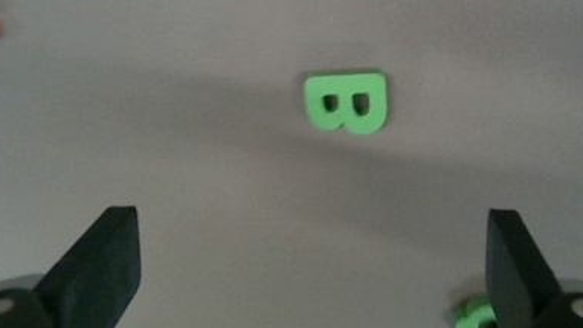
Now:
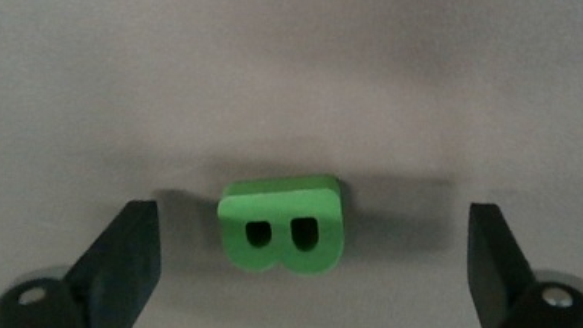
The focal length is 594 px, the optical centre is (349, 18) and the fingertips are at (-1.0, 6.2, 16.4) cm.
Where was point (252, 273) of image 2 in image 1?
[326, 131]
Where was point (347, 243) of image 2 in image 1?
[389, 113]
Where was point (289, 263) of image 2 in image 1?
[350, 124]
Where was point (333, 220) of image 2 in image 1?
[380, 96]
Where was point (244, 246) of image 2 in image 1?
[321, 111]
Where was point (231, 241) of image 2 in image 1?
[312, 107]
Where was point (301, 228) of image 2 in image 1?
[359, 100]
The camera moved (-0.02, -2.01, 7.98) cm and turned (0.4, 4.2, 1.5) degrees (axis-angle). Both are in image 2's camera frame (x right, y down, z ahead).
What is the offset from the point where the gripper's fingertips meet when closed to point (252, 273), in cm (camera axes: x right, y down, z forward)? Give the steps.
Match in image 1: (326, 131)
Lens distortion: small
Corrected for the turn = (326, 131) rotated by (-0.4, -4.2, -1.5) degrees = (285, 137)
Parallax in y = 137 - 273 = -136 px
Pixels from centre = 137 - 18 = 119 px
Depth = (focal length · move down - pixels from centre · move ahead) / parallax = (594 · (-2.01) - 119 · 7.98) / (-136) = (-1193.94 - 949.62) / (-136) = -2143.56 / (-136) = 15.8 cm
Right of the camera = (x - centre x) · depth / focal length = (252 - 349) · 15.8 / 594 = -2.6 cm
Down from the camera = (y - centre y) · depth / focal length = (273 - 18) · 15.8 / 594 = 6.8 cm
From the fingertips = (right, down, depth) - fingertips = (-2.6, 6.8, 15.8) - (-1.0, 6.2, 16.4) = (-1.6, 0.6, -0.6) cm
Between the fingers? yes
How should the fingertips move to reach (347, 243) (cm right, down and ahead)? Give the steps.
Match in image 1: (389, 113)
Lens distortion: small
Corrected for the turn = (389, 113) rotated by (-0.4, -4.2, -1.5) degrees = (348, 117)
Parallax in y = 117 - 243 = -126 px
Pixels from centre = 117 - 18 = 99 px
Depth = (focal length · move down - pixels from centre · move ahead) / parallax = (594 · (-2.01) - 99 · 7.98) / (-126) = (-1193.94 - 790.02) / (-126) = -1983.96 / (-126) = 15.7 cm
Right of the camera = (x - centre x) · depth / focal length = (347 - 349) · 15.7 / 594 = -0.1 cm
Down from the camera = (y - centre y) · depth / focal length = (243 - 18) · 15.7 / 594 = 5.9 cm
From the fingertips = (right, down, depth) - fingertips = (-0.1, 5.9, 15.7) - (-1.0, 6.2, 16.4) = (0.9, -0.3, -0.7) cm
Between the fingers? yes
